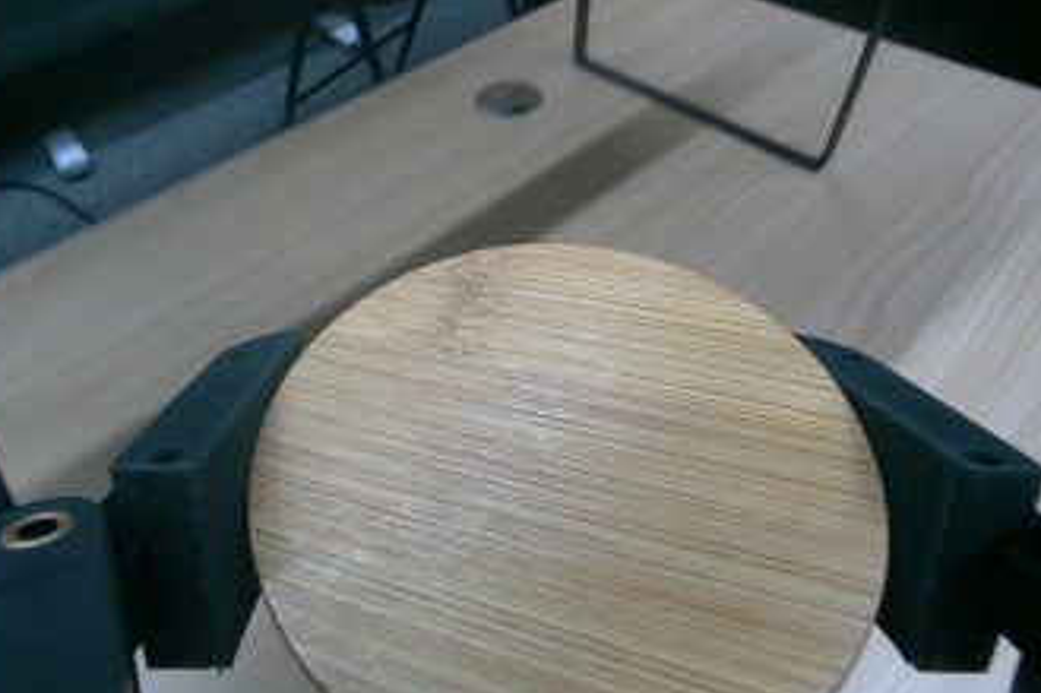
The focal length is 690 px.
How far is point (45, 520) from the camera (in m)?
0.065
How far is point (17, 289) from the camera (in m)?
0.389
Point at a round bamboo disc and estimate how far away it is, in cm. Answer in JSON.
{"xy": [571, 501], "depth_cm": 7.4}
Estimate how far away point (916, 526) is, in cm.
7.2
